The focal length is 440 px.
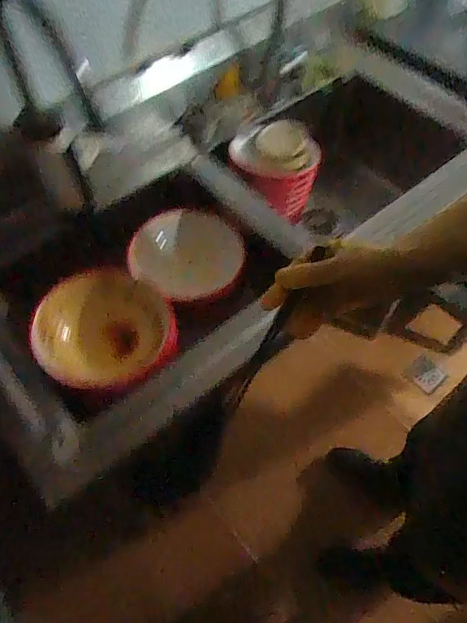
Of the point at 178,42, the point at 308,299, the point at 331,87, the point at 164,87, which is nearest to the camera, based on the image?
the point at 308,299

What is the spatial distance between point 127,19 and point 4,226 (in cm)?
38.6

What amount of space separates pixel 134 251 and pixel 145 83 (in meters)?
0.313

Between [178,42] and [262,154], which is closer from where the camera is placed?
[178,42]

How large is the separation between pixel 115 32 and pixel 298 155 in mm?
356

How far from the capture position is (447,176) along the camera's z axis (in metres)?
0.798

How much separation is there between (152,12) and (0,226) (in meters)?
0.421

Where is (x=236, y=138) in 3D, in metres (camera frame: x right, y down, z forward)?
(0.006, -0.325, 0.852)

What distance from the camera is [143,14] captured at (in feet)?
2.246

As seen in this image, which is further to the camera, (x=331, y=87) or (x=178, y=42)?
(x=331, y=87)

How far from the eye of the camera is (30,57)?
1.868 ft

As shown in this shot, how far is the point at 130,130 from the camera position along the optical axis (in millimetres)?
785

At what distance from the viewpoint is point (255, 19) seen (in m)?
0.878

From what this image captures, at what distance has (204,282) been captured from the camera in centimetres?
87.7

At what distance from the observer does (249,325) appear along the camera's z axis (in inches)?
24.58

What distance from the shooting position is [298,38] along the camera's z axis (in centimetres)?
89.7

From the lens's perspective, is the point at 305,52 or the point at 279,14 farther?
the point at 305,52

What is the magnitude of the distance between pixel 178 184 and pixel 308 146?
25.1 cm

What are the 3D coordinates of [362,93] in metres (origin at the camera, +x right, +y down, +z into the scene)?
(0.279, -0.469, 0.982)

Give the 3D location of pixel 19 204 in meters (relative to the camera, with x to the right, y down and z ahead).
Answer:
(-0.362, -0.178, 0.749)

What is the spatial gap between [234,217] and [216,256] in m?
0.081

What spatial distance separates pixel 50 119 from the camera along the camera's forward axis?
2.270 feet

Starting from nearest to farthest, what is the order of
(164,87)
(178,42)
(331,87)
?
(178,42) → (164,87) → (331,87)
